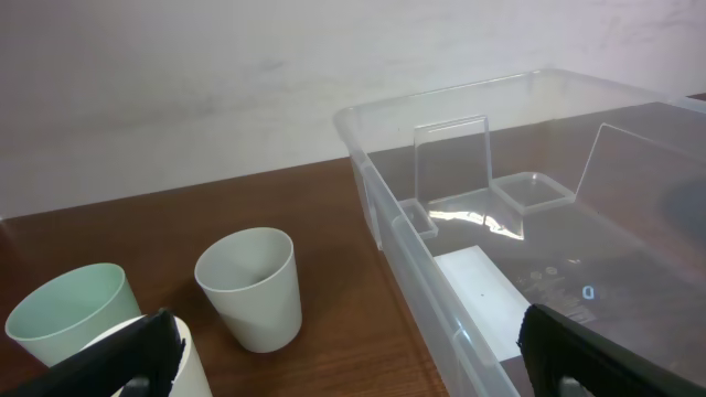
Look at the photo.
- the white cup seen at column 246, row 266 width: 6.7 centimeters
